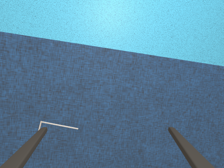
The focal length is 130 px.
How far is the hex key at (55, 124) from me, looking through this camera? Measure in m. Answer: 0.298
Roughly how far is the hex key at (55, 124) from the surface at (122, 129) in the actual scene? Measure in m. Answer: 0.162
Camera-to-surface at (122, 129) range? Measure in m. Answer: 0.331
Let me check the distance from the surface at (73, 112) to the surface at (133, 1). Measure in m. Answer: 0.913
Give the depth of the surface at (133, 1) relative to the camera. Measure in m. Answer: 0.903
Which has the lower depth value, the surface at (138, 105) or the surface at (126, 14)? Answer: surface at (138, 105)
